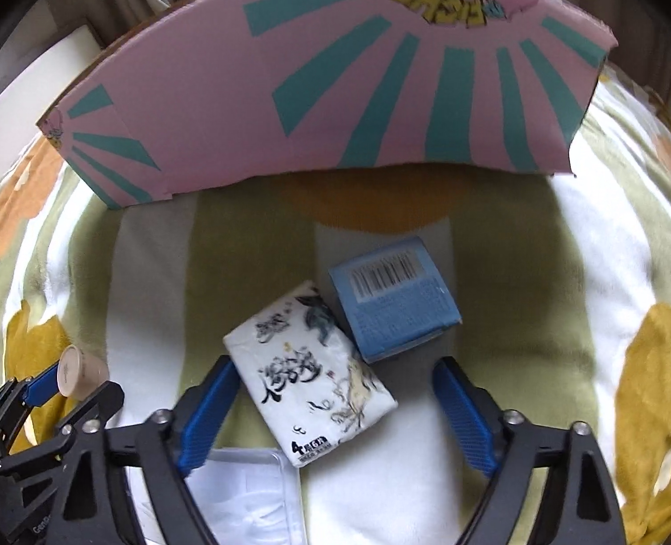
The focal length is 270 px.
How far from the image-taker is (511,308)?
0.330ft

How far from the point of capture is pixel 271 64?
0.079 metres

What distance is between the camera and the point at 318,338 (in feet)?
0.324

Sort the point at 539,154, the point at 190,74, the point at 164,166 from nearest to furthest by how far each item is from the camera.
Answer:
the point at 190,74 → the point at 539,154 → the point at 164,166

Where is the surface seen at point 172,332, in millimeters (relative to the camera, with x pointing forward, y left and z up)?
(122, 85, -30)

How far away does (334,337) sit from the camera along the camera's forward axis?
0.322ft

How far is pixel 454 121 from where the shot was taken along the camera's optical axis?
0.096m

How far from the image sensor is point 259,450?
92 millimetres

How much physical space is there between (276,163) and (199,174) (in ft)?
0.146

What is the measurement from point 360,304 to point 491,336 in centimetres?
5.9

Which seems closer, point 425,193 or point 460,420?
point 460,420

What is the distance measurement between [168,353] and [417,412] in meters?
0.123

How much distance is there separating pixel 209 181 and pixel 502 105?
0.484 ft

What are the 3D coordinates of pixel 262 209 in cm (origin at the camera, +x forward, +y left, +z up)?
(13.7, 3.8, 3.3)

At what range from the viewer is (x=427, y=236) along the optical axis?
0.120 meters

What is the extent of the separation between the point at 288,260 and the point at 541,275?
0.397 feet

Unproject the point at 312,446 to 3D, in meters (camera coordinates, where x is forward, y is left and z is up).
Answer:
(0.083, 0.008, -0.061)

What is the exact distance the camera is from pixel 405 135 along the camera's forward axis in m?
0.106

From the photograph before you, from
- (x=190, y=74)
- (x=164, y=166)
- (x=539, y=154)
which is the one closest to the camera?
(x=190, y=74)

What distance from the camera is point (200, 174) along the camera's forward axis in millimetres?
127

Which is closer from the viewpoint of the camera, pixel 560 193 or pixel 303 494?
pixel 303 494

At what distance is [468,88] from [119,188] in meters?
0.201
